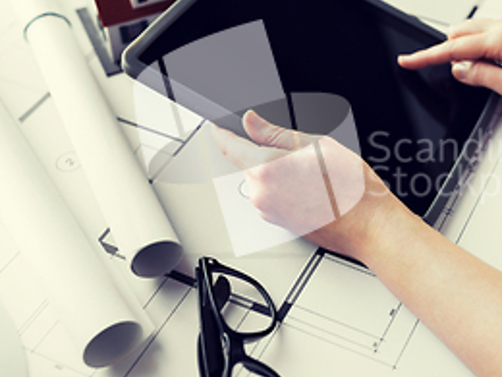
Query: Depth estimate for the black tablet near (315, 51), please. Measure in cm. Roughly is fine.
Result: 56 centimetres
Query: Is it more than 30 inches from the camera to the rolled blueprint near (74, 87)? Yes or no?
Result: no
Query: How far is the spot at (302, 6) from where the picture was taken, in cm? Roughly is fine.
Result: 58 centimetres
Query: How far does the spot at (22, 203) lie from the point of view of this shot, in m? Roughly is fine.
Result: 0.52 metres
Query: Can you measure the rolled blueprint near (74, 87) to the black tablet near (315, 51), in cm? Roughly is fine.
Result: 17 centimetres
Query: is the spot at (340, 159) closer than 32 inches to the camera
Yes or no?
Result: yes
